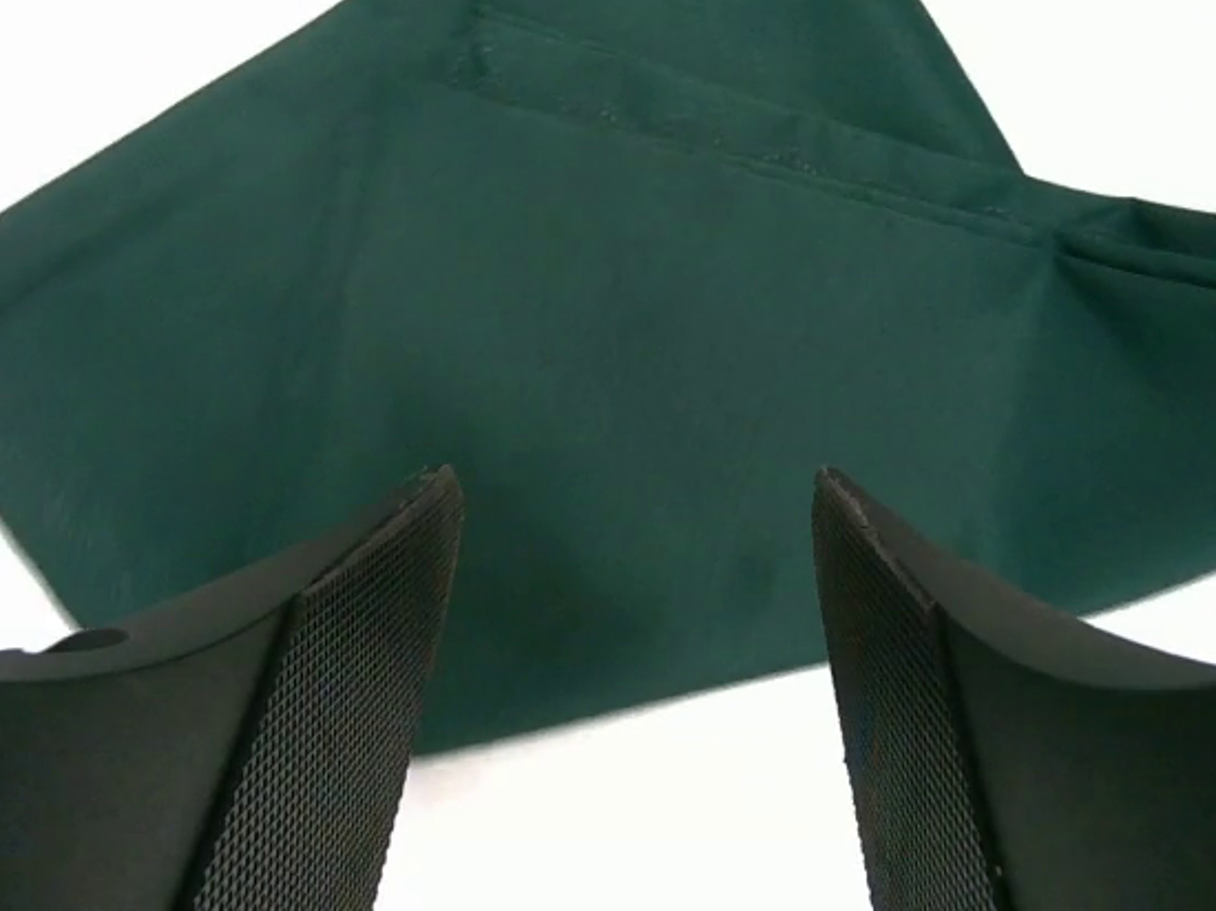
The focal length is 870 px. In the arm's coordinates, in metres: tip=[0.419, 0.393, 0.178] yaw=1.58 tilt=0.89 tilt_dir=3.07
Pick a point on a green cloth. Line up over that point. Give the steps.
Green cloth: at (633, 215)
Spot straight below the gripper: (606, 438)
Gap right in the picture ≈ 0.009 m
Gap up in the picture ≈ 0.077 m
Picture right, in the arm's axes = (cos(yaw), sin(yaw)) = (cos(1.58), sin(1.58)) = (-0.009, 1.000)
Picture up, in the arm's axes = (-sin(yaw), cos(yaw)) = (-1.000, -0.009)
Move = gap right · picture right + gap up · picture up = 0.009 · (-0.009, 1.000) + 0.077 · (-1.000, -0.009) = (-0.077, 0.008) m
Goal = tip + move = (0.419, 0.393) + (-0.077, 0.008) = (0.342, 0.401) m
Distance to move = √((-0.077)² + 0.008²) = 0.077 m
Lined up before moving (within 0.02 m)? 0.077 ≥ 0.02, so no
